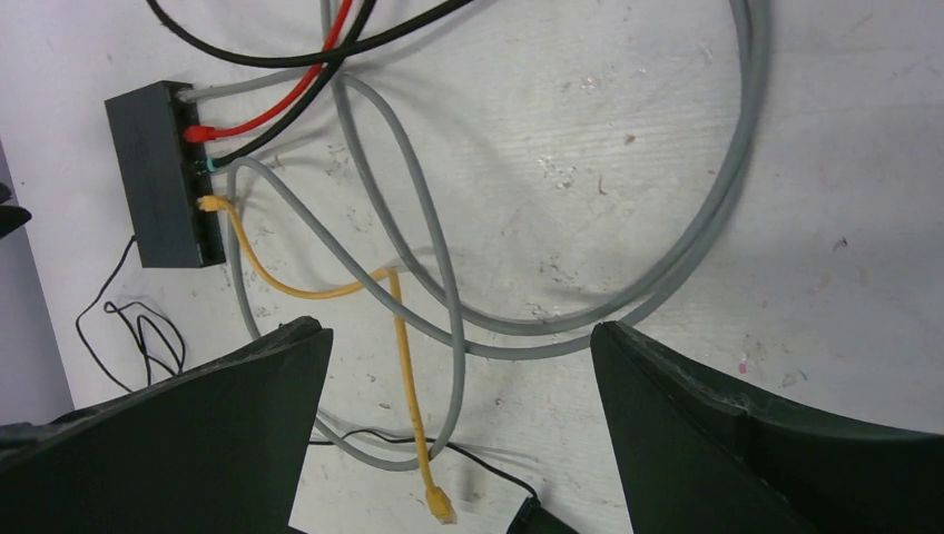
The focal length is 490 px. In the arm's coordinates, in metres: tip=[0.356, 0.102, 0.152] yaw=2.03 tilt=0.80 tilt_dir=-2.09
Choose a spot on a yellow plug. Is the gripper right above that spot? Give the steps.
Yellow plug: pixel (438, 500)
Spot straight below the gripper: (591, 247)
Error right in the picture: about -0.081 m
Error up in the picture: about -0.172 m
Picture right, in the arm's axes = (cos(yaw), sin(yaw)) = (cos(2.03), sin(2.03)) = (-0.443, 0.896)
Picture up, in the arm's axes = (-sin(yaw), cos(yaw)) = (-0.896, -0.443)
Move = error right * picture right + error up * picture up = -0.081 * (-0.443, 0.896) + (-0.172) * (-0.896, -0.443) = (0.190, 0.004) m
Target = tip + move = (0.356, 0.102) + (0.190, 0.004) = (0.546, 0.106) m
Length of the move = sqrt(0.190^2 + 0.004^2) = 0.190 m
Lined up (within 0.02 m)? 0.190 >= 0.02, so no
